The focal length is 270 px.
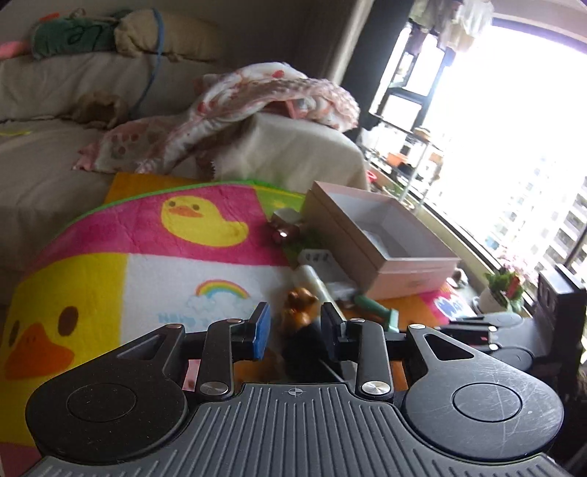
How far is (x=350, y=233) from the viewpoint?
1.130ft

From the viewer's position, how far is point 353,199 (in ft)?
1.584

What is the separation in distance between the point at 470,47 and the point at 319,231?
2244mm

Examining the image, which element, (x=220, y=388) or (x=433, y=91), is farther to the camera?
(x=433, y=91)

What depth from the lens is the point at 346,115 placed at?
593 mm

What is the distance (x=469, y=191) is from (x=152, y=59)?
2.682 metres

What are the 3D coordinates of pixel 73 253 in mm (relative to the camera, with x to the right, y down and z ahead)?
(-237, 12, 225)

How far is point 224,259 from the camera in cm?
30.7

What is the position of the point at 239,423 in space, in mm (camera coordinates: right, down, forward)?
(-12, 39, 49)

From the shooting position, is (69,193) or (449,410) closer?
(449,410)

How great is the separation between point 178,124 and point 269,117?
178mm

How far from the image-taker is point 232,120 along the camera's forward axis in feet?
1.573

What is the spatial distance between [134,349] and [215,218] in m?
0.314

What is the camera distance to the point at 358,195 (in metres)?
0.481

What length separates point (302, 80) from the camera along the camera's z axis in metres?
0.494

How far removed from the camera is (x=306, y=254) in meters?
0.341

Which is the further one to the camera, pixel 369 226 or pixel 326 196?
pixel 369 226

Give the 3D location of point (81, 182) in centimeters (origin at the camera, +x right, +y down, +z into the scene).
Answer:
(-44.9, -12.8, 44.5)

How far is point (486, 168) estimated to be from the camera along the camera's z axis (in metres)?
2.060

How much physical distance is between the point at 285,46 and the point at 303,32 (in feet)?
0.354

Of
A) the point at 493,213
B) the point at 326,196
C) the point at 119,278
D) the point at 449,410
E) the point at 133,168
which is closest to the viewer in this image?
the point at 449,410

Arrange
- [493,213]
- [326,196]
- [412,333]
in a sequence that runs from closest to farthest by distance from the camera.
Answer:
[412,333]
[326,196]
[493,213]

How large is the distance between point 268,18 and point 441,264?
111.7 cm
